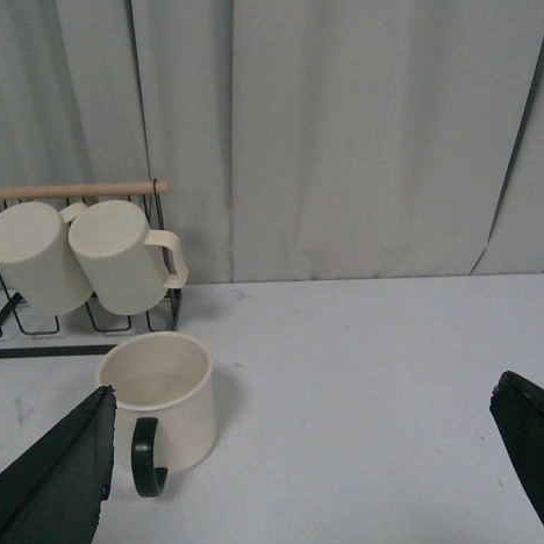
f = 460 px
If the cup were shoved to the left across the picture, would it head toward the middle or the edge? the edge
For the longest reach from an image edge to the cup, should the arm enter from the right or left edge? right
